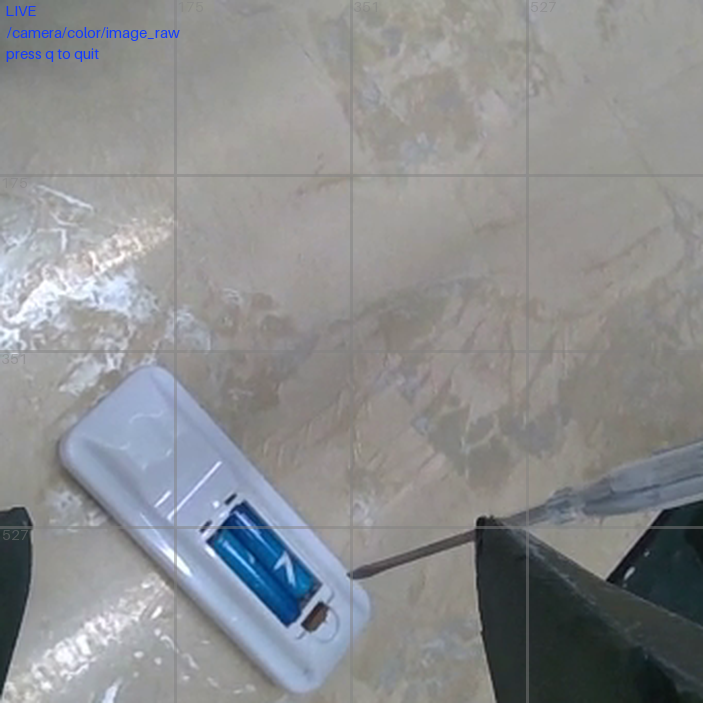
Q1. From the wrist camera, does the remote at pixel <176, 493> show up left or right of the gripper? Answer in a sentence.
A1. The remote at pixel <176, 493> is positioned to the gripper's left.

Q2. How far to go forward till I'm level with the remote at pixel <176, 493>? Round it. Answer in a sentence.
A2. Measured along the approach axis, the fingertips are short of the remote at pixel <176, 493> by 8 cm.

